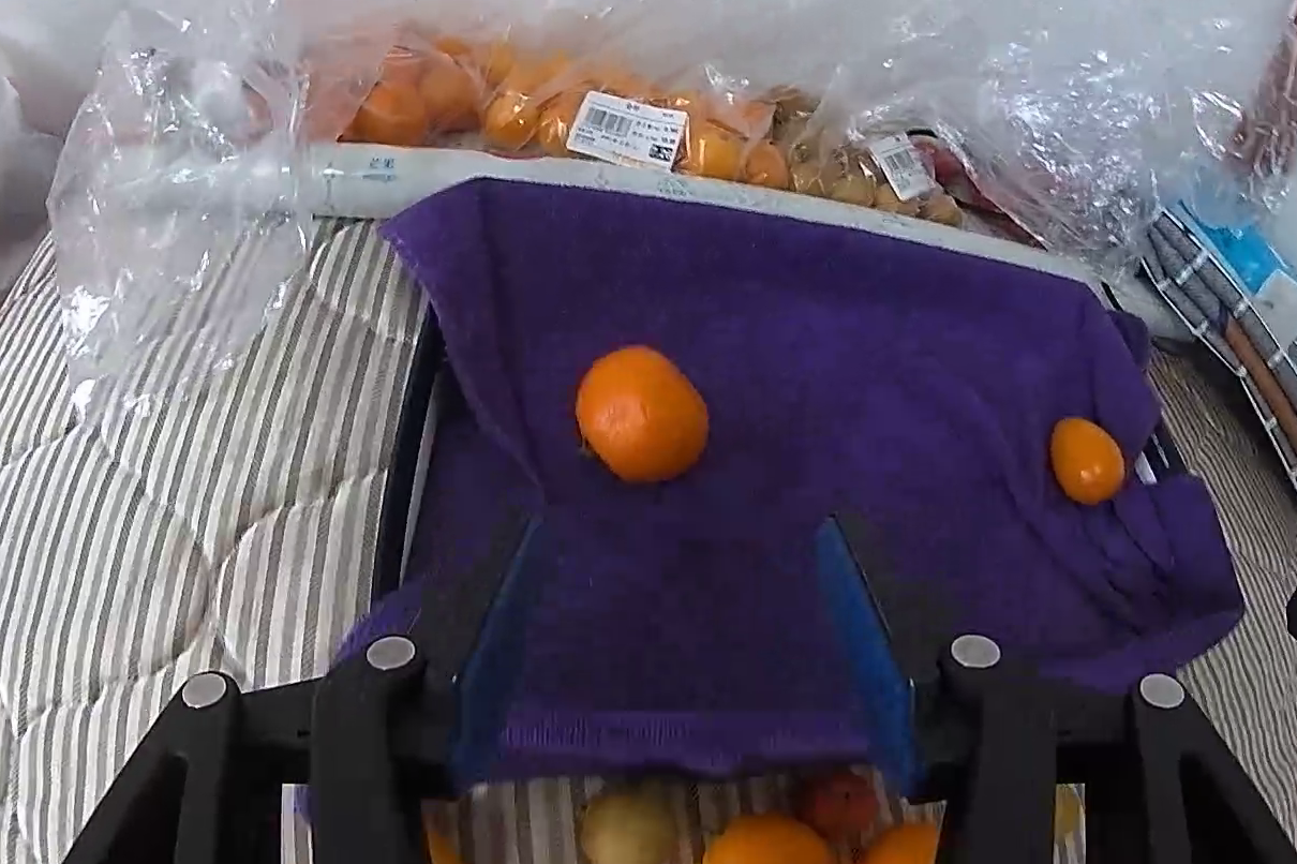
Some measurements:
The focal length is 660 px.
Query: If a person carried the round orange at (640, 413) to the purple towel at (858, 343), would they be moving it farther from the camera or closer to the camera?
Result: farther
Query: To bring the oval fruit at (1085, 461) to the round orange at (640, 413), is the motion to the right or to the left in the image?
Result: left
Query: Is the width of the round orange at (640, 413) greater than 80 mm?
Result: no
Query: Which way must the purple towel at (858, 343) move to reach the oval fruit at (1085, 461), left or right?
Result: right
